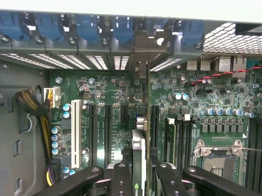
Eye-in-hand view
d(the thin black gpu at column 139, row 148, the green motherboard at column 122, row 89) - 0.098 metres
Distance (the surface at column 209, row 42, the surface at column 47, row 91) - 0.178 metres
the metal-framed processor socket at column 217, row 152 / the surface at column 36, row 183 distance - 0.241 metres
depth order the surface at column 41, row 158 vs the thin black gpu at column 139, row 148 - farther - The surface at column 41, row 158
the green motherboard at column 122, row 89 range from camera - 0.216 metres
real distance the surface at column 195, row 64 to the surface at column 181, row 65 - 0.018 metres
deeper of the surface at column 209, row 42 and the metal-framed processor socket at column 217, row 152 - The metal-framed processor socket at column 217, row 152
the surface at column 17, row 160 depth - 0.155 metres
